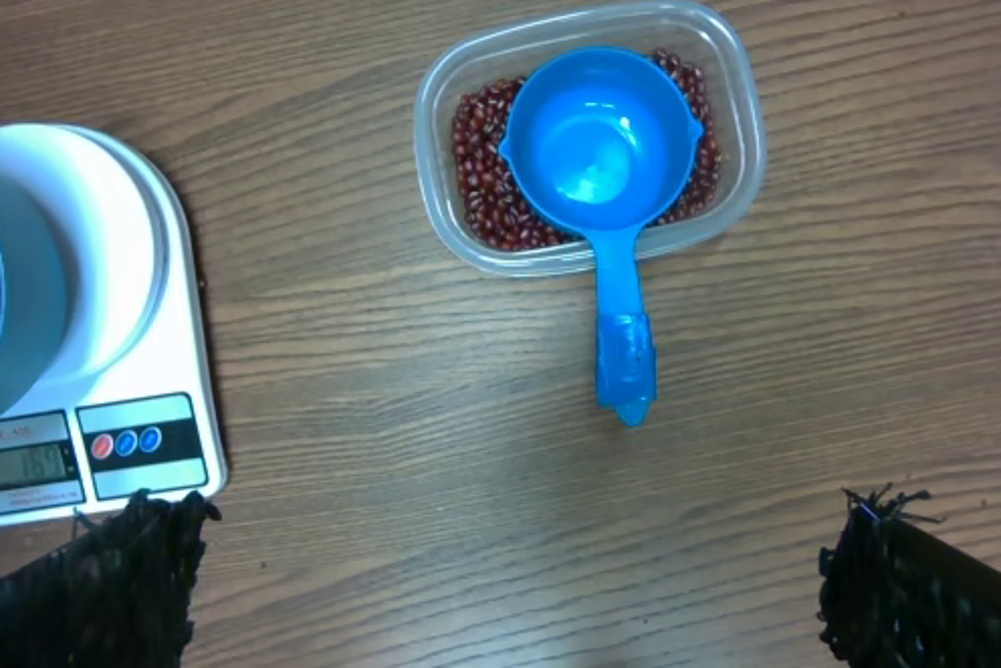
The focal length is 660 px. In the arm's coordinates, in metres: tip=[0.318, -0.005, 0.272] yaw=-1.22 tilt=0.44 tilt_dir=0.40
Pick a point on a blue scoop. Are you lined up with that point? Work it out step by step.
Blue scoop: pixel (602, 126)
Where the gripper would land: (536, 370)
Gap right in the image ≈ 0.033 m
Gap up in the image ≈ 0.130 m
Image right, in the arm's axes = (cos(yaw), sin(yaw)) = (cos(-1.22), sin(-1.22)) = (0.344, -0.939)
Image up, in the arm's axes = (-sin(yaw), cos(yaw)) = (0.939, 0.344)
Move = gap right * image right + gap up * image up = 0.033 * (0.344, -0.939) + 0.130 * (0.939, 0.344) = (0.133, 0.014) m
Target = tip + move = (0.318, -0.005) + (0.133, 0.014) = (0.451, 0.009) m
Length of the move = sqrt(0.133^2 + 0.014^2) = 0.134 m
Lined up (within 0.02 m)? 0.134 >= 0.02, so no
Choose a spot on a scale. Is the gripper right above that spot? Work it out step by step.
Scale: pixel (109, 432)
Where the gripper would land: (536, 370)
Gap right in the image ≈ -0.240 m
Gap up in the image ≈ -0.038 m
Image right, in the arm's axes = (cos(yaw), sin(yaw)) = (cos(-1.22), sin(-1.22)) = (0.344, -0.939)
Image up, in the arm's axes = (-sin(yaw), cos(yaw)) = (0.939, 0.344)
Move = gap right * image right + gap up * image up = -0.240 * (0.344, -0.939) + (-0.038) * (0.939, 0.344) = (-0.118, 0.212) m
Target = tip + move = (0.318, -0.005) + (-0.118, 0.212) = (0.200, 0.207) m
Length of the move = sqrt((-0.118)^2 + 0.212^2) = 0.243 m
Lined up (within 0.02 m)? 0.243 >= 0.02, so no
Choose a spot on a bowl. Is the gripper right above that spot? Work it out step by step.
Bowl: pixel (671, 23)
Where the gripper would land: (536, 370)
Gap right in the image ≈ 0.062 m
Gap up in the image ≈ 0.170 m
Image right, in the arm's axes = (cos(yaw), sin(yaw)) = (cos(-1.22), sin(-1.22)) = (0.344, -0.939)
Image up, in the arm's axes = (-sin(yaw), cos(yaw)) = (0.939, 0.344)
Move = gap right * image right + gap up * image up = 0.062 * (0.344, -0.939) + 0.170 * (0.939, 0.344) = (0.181, 0.000) m
Target = tip + move = (0.318, -0.005) + (0.181, 0.000) = (0.499, -0.005) m
Length of the move = sqrt(0.181^2 + 0.000^2) = 0.181 m
Lined up (within 0.02 m)? 0.181 >= 0.02, so no
